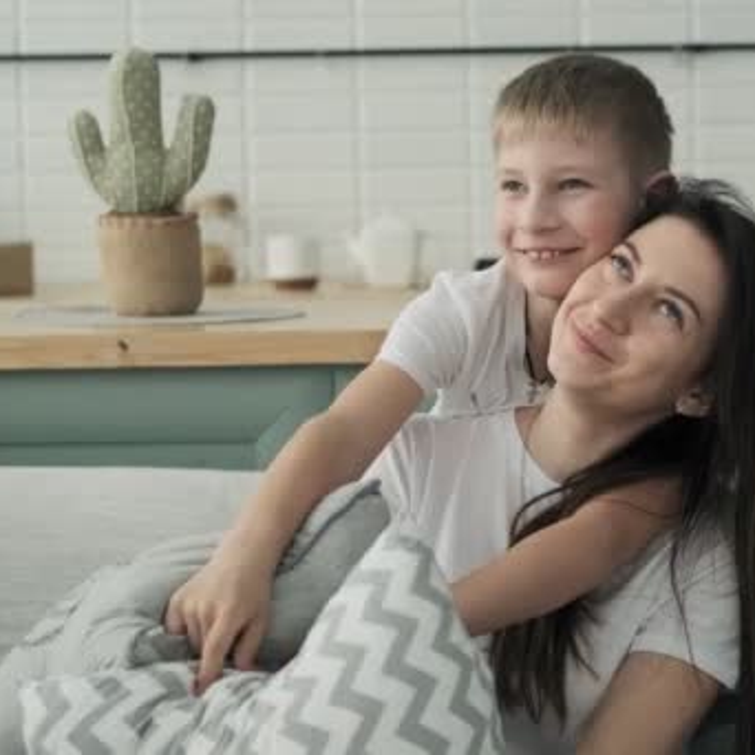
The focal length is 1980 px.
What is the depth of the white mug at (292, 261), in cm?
384.9
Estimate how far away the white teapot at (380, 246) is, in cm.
385.7
